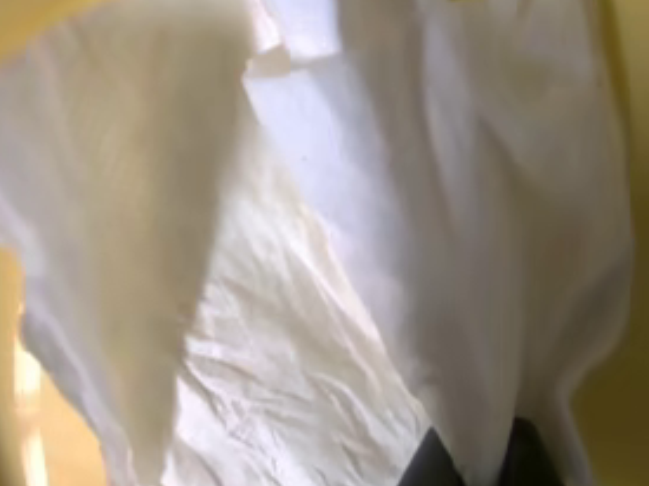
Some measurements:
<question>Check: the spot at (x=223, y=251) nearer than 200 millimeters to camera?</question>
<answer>Yes.</answer>
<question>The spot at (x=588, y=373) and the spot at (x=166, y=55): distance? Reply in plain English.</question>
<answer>68 millimeters</answer>
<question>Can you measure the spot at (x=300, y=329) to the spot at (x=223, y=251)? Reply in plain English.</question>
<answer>approx 14 millimeters</answer>
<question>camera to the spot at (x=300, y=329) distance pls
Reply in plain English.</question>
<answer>Maybe 103 millimeters.</answer>
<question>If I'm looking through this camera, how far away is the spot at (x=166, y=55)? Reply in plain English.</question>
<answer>Its depth is about 96 millimeters.</answer>
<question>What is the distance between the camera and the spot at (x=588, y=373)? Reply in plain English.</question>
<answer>It's about 100 millimeters away.</answer>
